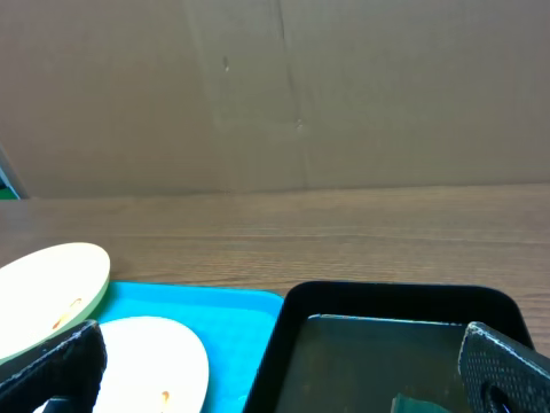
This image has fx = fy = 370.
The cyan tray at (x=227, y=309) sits 12 inches from the gripper's fingertips.
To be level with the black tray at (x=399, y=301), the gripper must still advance 8 inches.
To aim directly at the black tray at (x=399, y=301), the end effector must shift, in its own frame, down.
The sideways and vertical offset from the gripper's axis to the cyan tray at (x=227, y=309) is 2 inches to the left and 8 inches down.
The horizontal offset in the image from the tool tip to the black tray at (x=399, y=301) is 4 inches to the right.
